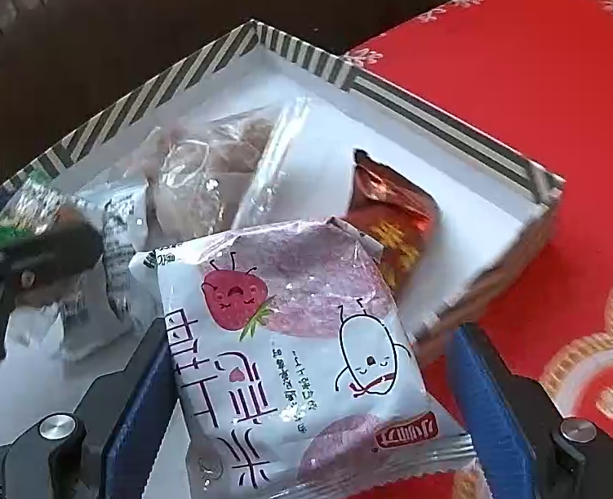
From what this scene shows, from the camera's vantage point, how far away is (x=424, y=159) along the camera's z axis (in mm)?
241

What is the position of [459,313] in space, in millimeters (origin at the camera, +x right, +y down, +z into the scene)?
(52, 22, 167)

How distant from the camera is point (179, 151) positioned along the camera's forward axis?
0.750ft

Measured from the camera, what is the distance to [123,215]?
21.9cm

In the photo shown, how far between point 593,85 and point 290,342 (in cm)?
25.7

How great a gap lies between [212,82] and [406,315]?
0.198 metres

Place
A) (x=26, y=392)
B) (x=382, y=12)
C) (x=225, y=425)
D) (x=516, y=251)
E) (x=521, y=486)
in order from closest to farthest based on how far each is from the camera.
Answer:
1. (x=521, y=486)
2. (x=225, y=425)
3. (x=516, y=251)
4. (x=26, y=392)
5. (x=382, y=12)

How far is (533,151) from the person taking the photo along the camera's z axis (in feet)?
0.770

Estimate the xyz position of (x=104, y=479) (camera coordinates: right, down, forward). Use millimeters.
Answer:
(-31, 36, 68)

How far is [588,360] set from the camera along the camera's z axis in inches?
6.64

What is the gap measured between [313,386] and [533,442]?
0.046 m

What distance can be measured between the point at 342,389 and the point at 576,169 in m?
0.188

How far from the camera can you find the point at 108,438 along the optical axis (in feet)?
0.245

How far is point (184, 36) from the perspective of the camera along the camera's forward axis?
0.449 metres

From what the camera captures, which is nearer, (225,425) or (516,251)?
(225,425)

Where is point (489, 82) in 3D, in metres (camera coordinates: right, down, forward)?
(0.109, -0.098, 0.273)

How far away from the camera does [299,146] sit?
26.9cm

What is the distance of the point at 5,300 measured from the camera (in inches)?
5.21

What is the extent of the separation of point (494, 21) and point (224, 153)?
22.4cm

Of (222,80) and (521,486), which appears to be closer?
(521,486)

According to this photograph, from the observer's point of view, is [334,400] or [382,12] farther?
[382,12]

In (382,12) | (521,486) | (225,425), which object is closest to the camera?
(521,486)

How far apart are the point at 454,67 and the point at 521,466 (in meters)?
0.267
